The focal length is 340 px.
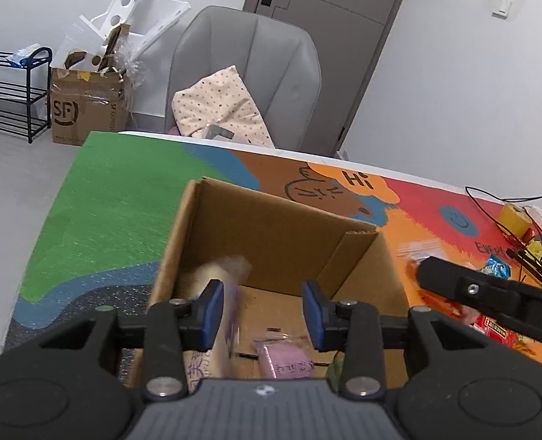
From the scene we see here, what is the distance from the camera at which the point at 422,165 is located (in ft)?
4.904

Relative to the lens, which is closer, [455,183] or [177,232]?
[177,232]

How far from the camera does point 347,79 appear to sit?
1993 mm

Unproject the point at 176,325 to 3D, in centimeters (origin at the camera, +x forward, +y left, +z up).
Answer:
(8.8, 2.6, -2.9)

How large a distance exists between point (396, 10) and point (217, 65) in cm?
143.5

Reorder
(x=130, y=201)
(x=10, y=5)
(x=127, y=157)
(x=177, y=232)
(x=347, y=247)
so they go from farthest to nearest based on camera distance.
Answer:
(x=10, y=5) → (x=127, y=157) → (x=130, y=201) → (x=347, y=247) → (x=177, y=232)

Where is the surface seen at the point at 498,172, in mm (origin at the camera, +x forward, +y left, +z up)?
(1057, -858, 167)

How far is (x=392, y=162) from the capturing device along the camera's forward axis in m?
1.724

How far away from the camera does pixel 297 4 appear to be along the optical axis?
1.631 metres

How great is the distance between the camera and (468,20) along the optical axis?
116.9 cm

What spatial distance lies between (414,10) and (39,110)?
2.255 m

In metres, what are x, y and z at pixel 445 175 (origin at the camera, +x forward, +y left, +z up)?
(1.342, -0.768, 0.190)

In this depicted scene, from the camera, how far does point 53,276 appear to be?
0.814 ft

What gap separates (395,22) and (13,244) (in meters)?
2.306

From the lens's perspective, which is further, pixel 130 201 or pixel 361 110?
pixel 361 110

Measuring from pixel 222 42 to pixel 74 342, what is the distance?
106.2 centimetres

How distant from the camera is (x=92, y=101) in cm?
144.1

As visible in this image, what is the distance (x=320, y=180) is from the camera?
527 mm

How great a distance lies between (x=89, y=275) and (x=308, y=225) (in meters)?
0.193

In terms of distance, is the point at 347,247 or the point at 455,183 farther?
the point at 455,183

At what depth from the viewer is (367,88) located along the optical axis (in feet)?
6.581

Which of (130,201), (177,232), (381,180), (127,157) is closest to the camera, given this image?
(177,232)

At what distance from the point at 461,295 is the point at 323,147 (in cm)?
224.4
